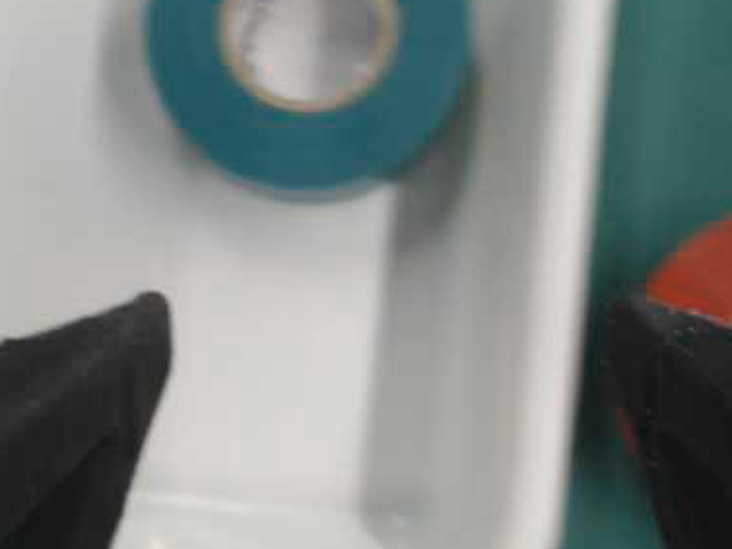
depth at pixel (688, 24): 0.288 m
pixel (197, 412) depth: 0.280 m
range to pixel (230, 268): 0.283 m
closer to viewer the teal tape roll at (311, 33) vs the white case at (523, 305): The white case
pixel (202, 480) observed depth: 0.279 m
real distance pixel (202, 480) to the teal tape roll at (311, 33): 0.104 m
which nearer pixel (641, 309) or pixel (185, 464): Pixel (641, 309)
